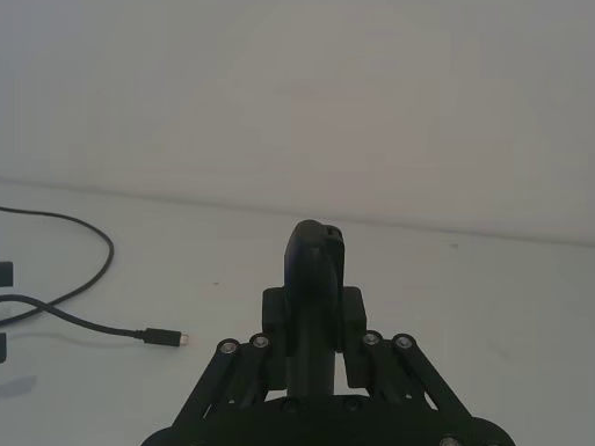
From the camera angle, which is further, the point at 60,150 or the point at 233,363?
the point at 60,150

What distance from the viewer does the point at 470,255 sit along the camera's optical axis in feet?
1.566

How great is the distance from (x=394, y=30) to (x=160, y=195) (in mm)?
323

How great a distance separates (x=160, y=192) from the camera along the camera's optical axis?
0.550 meters

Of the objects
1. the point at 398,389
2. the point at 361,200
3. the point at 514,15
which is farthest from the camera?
the point at 361,200

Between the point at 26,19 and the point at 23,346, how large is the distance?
344mm

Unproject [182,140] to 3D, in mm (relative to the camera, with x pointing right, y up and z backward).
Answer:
(-131, 94, -515)

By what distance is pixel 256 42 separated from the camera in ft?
1.470

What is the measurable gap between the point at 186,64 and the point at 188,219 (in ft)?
0.546

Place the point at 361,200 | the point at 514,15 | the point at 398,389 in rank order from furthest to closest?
the point at 361,200 → the point at 514,15 → the point at 398,389

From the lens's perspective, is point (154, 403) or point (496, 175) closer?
point (154, 403)

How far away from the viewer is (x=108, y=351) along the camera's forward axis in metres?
0.337

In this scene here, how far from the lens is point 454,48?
0.429 meters

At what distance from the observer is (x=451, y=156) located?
18.99 inches

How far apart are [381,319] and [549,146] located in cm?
25.7

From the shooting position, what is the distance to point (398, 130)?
475mm

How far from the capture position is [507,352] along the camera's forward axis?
1.204ft

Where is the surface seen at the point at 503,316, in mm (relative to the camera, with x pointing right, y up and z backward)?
(179, -82, -401)

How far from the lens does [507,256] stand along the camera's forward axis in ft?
1.568

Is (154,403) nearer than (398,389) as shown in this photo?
No

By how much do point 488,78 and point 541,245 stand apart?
19.0 cm

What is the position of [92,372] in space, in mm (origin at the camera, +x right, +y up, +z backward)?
(-144, -105, -320)

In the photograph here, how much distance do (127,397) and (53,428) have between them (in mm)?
45
